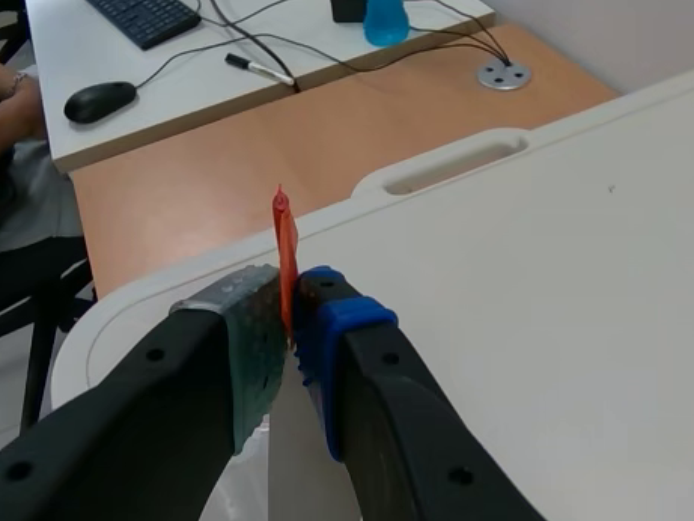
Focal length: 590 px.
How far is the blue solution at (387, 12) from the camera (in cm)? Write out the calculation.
Real span ≈ 5.7 cm
Edges: (366, 12), (405, 12)
Span in pixels = 405 − 366 = 39 px
Depth = focal length × real span / span in pixels = 590 × 5.7 / 39 = 86.2 cm
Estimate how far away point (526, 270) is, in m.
0.326
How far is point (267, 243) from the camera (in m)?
0.351
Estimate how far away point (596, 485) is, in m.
0.251
